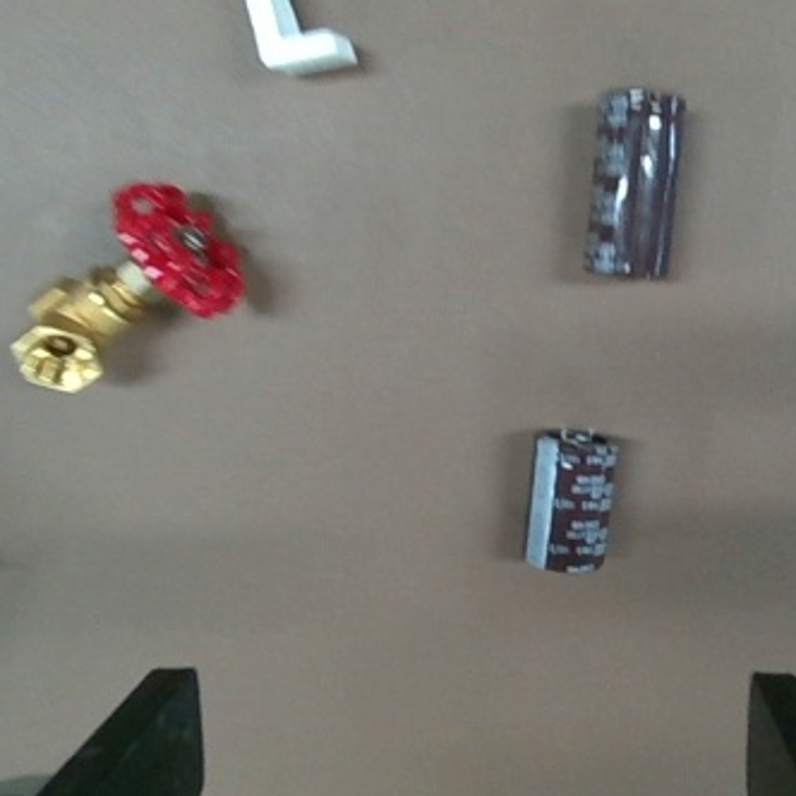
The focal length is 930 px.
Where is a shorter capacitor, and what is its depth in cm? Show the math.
Position in the image: (574, 499)
Endpoints: (564, 573), (578, 429)
Size in pixels = sqrt((578 - 564)**2 + (573 - 429)**2) = 145 px
True size ~ 5.0 cm
Distance from the camera = focal length * true size / size in pixels = 930 * 5.0 / 145 = 32.1 cm
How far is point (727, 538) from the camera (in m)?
0.355
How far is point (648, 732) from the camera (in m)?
0.365
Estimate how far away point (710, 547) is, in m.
0.355
